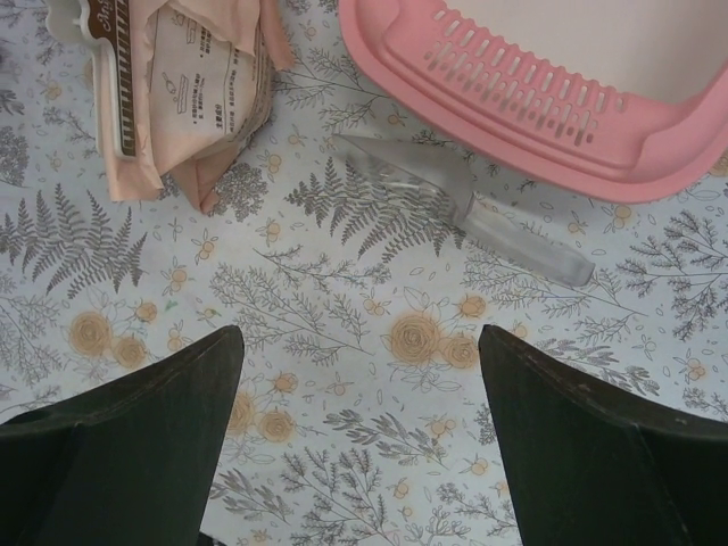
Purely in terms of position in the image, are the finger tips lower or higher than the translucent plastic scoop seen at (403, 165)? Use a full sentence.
The finger tips are lower in the image.

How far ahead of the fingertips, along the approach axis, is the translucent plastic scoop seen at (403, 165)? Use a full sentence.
The axial distance from the jaws to the translucent plastic scoop seen at (403, 165) is 23.6 cm.

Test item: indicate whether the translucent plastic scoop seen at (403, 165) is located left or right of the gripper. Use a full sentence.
To reach the translucent plastic scoop seen at (403, 165), the hand has to go right.

